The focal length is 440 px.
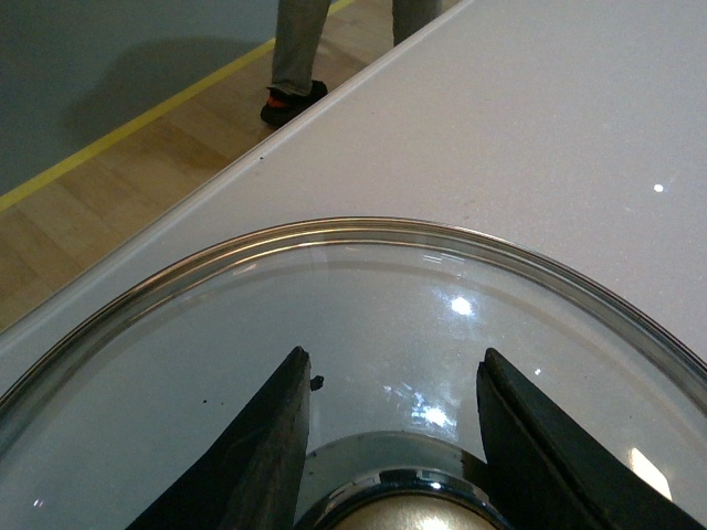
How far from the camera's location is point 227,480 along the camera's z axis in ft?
0.204

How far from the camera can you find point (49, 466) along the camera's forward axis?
0.441 feet

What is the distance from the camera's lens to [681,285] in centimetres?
16.3

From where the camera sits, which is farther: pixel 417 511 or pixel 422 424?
pixel 422 424

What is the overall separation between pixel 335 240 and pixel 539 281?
0.081 meters

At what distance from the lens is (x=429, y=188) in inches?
7.59

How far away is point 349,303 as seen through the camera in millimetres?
168

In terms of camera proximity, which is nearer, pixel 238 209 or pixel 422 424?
pixel 422 424

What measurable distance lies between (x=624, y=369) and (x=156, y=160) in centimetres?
134.5

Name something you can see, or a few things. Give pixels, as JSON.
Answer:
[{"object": "glass lid", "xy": [442, 276]}]

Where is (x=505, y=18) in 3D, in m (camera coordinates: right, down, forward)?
(0.097, -0.160, 0.277)

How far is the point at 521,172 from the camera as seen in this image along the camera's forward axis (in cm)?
20.0

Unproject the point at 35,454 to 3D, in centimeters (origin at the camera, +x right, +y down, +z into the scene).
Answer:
(-9.8, 5.7, 13.6)

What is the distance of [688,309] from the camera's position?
155 mm

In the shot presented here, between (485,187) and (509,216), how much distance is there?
0.019 metres

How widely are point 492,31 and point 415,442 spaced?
265mm

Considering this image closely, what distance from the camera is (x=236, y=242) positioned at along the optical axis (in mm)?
173

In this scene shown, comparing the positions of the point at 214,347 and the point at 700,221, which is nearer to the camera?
the point at 214,347
